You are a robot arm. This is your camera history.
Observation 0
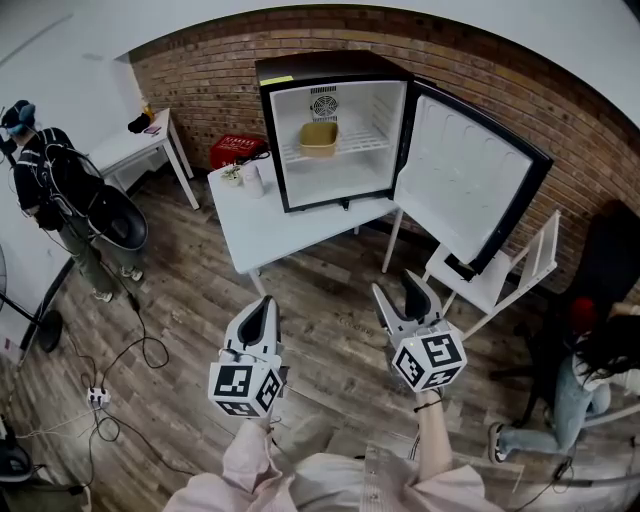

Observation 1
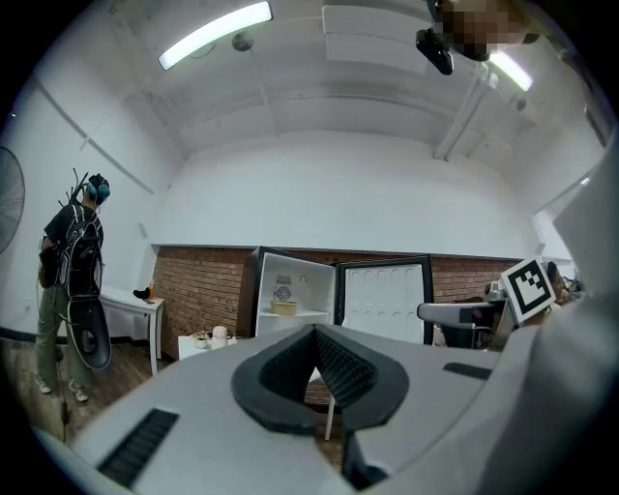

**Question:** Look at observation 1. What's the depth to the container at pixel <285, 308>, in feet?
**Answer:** 1.8

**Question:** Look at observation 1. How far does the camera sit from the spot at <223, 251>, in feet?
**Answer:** 4.5

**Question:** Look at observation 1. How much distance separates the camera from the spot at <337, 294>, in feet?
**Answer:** 2.2

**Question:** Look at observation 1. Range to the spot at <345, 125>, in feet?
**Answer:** 5.0

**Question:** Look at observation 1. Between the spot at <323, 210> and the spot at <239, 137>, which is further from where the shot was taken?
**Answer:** spot at <239, 137>

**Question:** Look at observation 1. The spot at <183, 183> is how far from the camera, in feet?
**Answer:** 5.3

